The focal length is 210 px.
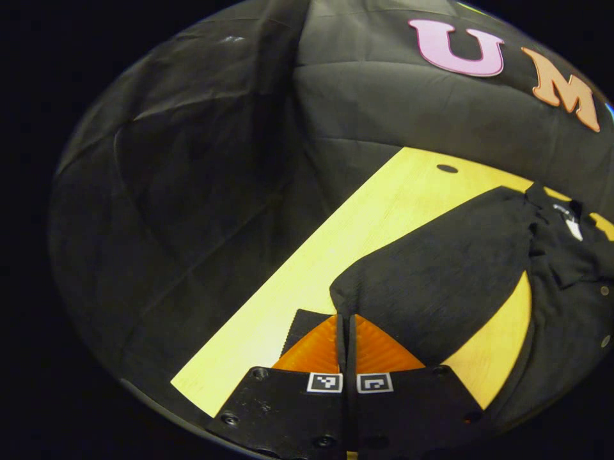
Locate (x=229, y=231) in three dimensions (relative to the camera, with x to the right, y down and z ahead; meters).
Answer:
(-0.212, 0.004, 0.527)

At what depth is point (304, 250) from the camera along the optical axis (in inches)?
9.01

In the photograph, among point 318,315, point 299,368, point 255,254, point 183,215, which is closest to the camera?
point 299,368

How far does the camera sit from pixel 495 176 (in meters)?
0.34

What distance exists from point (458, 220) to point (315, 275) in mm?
206

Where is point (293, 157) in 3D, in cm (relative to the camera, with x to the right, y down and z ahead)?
(-6.2, -31.0, 72.6)

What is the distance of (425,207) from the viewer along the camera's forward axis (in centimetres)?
25.8

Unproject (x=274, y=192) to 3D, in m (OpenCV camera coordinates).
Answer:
(-0.113, -0.142, 0.673)

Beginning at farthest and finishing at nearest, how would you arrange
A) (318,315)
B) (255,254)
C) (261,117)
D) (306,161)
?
(306,161), (255,254), (261,117), (318,315)

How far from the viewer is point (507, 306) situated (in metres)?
0.11

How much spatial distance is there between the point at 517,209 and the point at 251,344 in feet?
1.47

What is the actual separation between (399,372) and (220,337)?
161 millimetres

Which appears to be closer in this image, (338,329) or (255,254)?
(338,329)

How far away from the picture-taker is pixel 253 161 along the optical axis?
54.2 centimetres

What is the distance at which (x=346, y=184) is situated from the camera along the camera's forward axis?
752 mm

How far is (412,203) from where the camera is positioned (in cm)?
27.2

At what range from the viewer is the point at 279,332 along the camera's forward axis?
0.15 meters

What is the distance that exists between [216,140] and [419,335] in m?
0.53

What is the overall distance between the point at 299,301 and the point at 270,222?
1.713ft

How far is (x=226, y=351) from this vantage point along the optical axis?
141 mm

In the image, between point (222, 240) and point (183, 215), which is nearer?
point (183, 215)

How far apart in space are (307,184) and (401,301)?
717mm

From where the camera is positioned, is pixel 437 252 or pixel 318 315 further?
pixel 437 252
